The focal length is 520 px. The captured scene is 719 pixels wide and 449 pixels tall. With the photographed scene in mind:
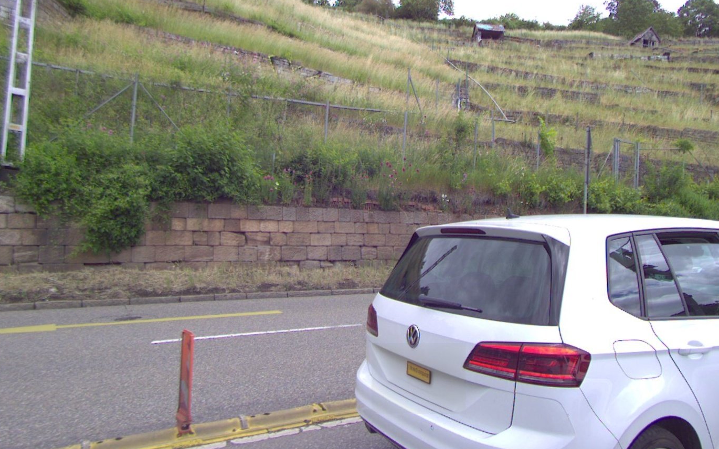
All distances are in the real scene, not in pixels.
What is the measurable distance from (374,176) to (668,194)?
11552 mm

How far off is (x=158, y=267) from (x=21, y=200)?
2545 millimetres

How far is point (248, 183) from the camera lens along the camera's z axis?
11276 millimetres

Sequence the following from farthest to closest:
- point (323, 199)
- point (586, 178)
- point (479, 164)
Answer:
point (586, 178), point (479, 164), point (323, 199)

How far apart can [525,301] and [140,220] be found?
9.28 metres

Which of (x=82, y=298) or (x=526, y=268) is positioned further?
(x=82, y=298)

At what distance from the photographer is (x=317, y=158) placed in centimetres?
1238

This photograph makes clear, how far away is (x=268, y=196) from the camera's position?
11.3 metres

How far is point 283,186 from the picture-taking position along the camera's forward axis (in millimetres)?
11594

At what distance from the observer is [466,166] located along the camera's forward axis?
49.5 feet

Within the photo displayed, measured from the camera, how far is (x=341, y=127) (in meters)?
15.6

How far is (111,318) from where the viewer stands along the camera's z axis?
7.84 metres

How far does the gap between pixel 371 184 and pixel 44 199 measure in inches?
277

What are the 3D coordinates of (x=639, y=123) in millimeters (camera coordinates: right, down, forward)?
(15104, -5249, 27974)

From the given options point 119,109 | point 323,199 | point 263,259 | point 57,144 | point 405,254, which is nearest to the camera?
point 405,254

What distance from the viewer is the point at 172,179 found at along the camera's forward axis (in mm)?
10293

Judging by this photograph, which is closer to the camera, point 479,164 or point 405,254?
point 405,254

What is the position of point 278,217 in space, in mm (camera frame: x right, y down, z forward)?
(-1795, -151, 11411)

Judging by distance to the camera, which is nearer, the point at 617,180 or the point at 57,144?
the point at 57,144

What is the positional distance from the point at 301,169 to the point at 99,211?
4.60 metres

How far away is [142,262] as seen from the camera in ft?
32.7

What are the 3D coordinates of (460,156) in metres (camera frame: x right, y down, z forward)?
(3.09, -2.00, 15.87)

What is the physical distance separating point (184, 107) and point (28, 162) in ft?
19.7
